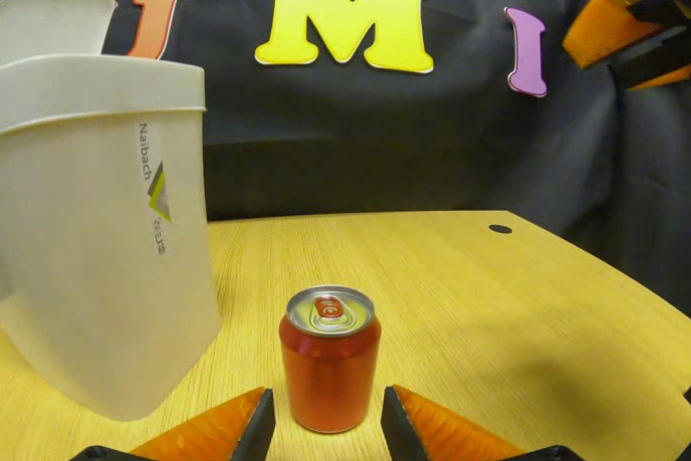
1. Set the gripper width for the pop can at (329,360): how wide is it in centimetres? Just the number.
5.2
2. How do the garbage bin at (82,225) and the counter at (558,317) compare, which is closer to the camera?
garbage bin
3. How far does the camera sit from the pop can at (329,360) in centimetres? Just the number.
16.1
